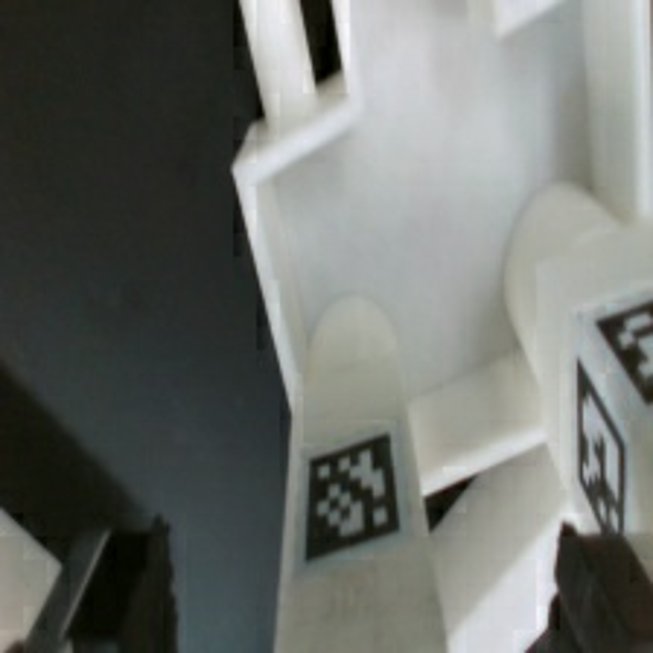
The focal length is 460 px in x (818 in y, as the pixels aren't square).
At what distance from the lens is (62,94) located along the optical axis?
0.141 meters

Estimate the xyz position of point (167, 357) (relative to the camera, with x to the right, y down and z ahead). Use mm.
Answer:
(-58, 7, 163)

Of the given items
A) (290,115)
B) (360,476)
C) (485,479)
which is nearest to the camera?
(360,476)

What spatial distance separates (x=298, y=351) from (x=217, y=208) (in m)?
0.040

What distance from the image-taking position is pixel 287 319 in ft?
0.428

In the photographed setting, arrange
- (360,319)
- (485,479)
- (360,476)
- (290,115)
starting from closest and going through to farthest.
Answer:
(360,476)
(290,115)
(360,319)
(485,479)

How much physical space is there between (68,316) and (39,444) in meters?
0.034

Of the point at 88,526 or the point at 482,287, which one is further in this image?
the point at 88,526

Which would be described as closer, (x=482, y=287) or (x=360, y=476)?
(x=360, y=476)

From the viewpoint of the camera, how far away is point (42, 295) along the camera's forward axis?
157 mm

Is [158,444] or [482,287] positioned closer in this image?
[482,287]

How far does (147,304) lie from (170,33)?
52 millimetres

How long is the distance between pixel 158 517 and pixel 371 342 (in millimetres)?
97

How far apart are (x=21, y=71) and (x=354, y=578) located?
0.132 metres

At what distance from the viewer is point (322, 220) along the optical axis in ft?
0.474

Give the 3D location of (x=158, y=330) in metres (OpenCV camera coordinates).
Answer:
(-0.060, 0.002, 0.160)

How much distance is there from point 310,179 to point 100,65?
0.216ft

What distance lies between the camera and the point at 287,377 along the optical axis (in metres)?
0.130

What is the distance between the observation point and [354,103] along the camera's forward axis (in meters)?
0.113

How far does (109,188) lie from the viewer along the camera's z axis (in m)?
0.148

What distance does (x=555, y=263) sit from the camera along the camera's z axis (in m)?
0.122

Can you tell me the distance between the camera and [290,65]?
12.3 cm

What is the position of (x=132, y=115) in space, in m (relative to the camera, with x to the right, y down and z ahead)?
(-0.061, -0.036, 0.143)
